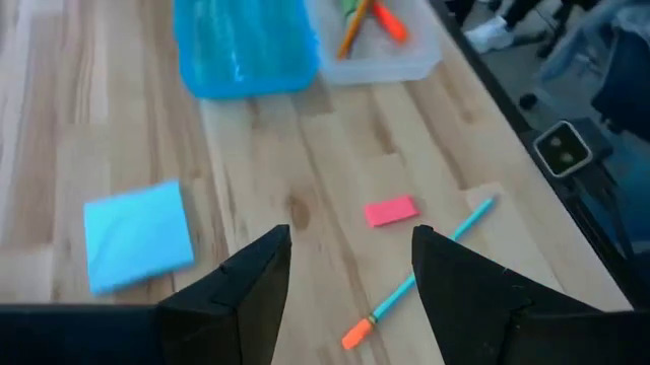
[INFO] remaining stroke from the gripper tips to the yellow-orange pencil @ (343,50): 316 millimeters
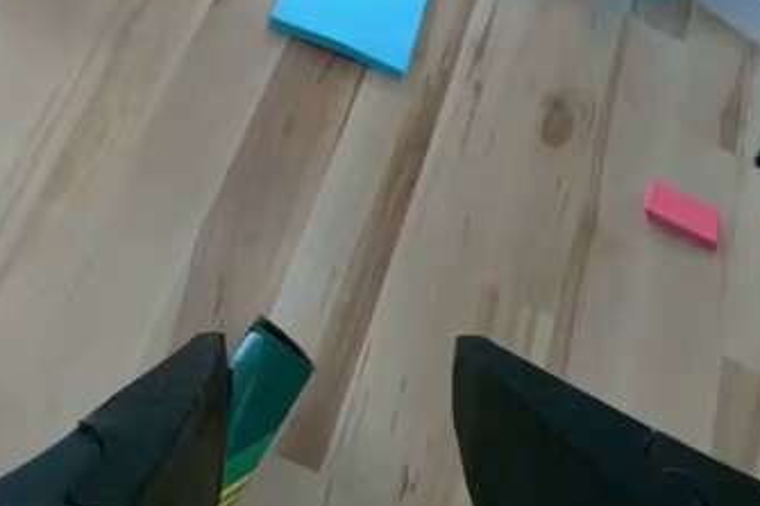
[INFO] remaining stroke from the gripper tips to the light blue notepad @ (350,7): 317 millimeters
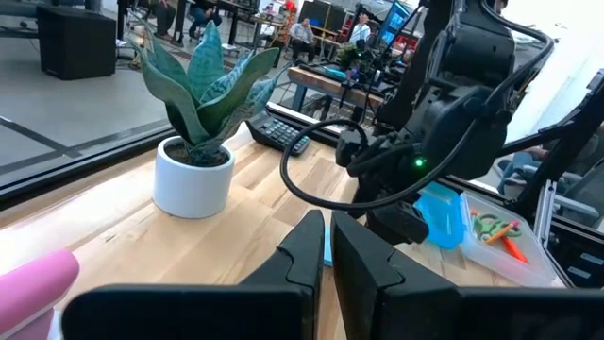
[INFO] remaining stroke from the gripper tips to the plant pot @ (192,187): 248 millimeters
